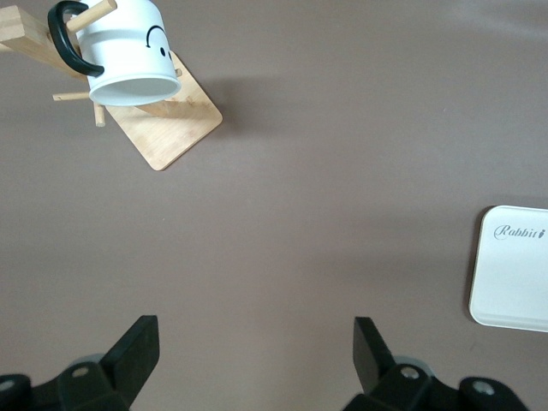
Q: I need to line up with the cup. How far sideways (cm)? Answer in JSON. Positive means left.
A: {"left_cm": 13.1}
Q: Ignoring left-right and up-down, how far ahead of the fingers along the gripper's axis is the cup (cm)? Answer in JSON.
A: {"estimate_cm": 16.0}
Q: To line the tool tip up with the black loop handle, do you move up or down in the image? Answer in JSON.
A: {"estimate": "up"}
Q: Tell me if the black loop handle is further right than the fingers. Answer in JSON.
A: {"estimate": false}
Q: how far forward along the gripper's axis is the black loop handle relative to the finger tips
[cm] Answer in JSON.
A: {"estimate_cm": 14.2}
